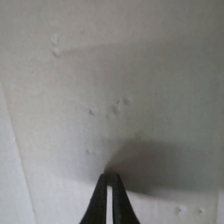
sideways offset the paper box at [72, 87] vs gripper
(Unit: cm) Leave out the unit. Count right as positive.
-2.4

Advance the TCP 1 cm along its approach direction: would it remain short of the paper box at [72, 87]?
Yes.

